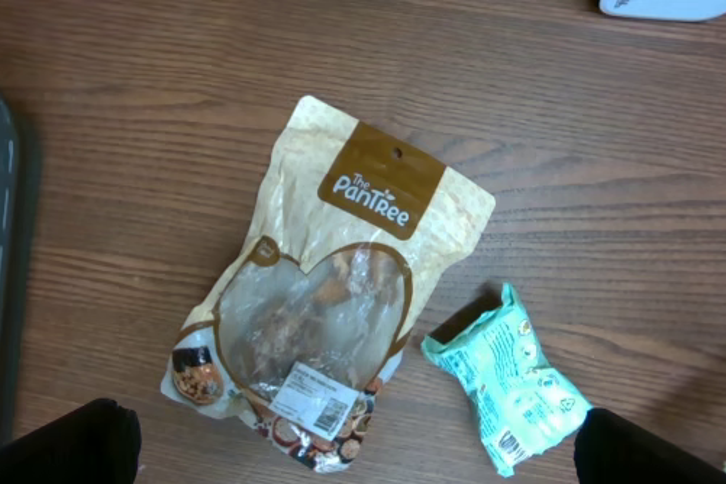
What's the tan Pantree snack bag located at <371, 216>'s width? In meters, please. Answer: 0.13 meters.
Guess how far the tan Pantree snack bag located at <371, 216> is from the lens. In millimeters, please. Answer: 305 millimeters.
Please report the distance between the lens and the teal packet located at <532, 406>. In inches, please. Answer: 12 inches.
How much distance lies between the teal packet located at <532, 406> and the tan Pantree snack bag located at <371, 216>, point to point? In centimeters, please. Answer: 16 centimeters.
